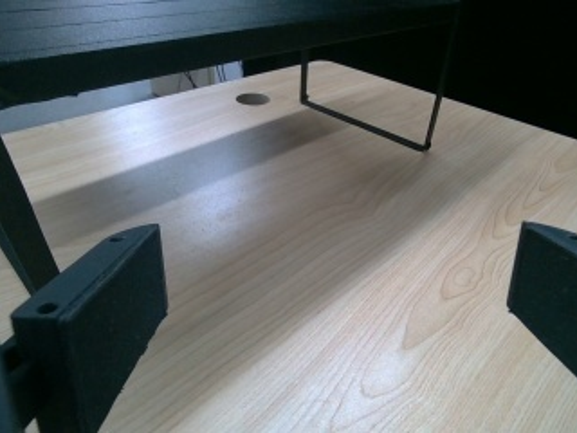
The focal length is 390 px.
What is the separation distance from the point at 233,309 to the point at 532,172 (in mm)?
364

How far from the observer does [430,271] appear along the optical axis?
286 millimetres

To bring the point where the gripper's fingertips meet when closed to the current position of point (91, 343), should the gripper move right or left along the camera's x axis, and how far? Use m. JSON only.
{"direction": "left", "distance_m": 0.046}

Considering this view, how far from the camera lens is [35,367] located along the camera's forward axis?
63 mm

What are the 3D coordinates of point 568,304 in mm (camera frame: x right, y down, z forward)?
(58, 18, 80)

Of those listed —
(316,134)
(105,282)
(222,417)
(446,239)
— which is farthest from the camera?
(316,134)

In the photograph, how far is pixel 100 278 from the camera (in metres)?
0.073

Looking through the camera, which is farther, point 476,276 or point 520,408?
point 476,276

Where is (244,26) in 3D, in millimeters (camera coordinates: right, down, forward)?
(-24, -105, 216)

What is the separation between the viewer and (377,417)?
0.645 ft

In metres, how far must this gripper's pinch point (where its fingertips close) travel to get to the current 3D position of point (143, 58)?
0.124

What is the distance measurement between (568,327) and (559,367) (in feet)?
0.612

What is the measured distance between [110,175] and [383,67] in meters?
0.669

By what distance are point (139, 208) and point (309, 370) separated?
203 mm

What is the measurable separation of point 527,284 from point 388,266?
19.9cm

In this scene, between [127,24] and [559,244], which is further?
[127,24]

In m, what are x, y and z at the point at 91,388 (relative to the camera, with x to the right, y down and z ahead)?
(-0.034, 0.030, 0.068)

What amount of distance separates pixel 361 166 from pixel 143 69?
27.5 cm

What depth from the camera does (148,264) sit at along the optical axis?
0.294ft

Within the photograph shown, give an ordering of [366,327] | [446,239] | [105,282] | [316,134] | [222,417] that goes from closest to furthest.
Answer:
[105,282] < [222,417] < [366,327] < [446,239] < [316,134]

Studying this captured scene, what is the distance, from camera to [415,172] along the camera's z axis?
408 millimetres

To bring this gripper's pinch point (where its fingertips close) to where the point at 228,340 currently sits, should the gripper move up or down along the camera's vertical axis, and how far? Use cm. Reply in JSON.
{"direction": "down", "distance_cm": 6.5}

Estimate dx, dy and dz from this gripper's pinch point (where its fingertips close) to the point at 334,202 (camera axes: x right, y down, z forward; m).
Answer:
(0.030, -0.020, 0.241)

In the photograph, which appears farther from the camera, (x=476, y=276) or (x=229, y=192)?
(x=229, y=192)

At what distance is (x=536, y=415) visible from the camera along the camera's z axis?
20.0 cm

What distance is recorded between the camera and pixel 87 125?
46.2 centimetres

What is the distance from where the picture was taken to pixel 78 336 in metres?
0.064
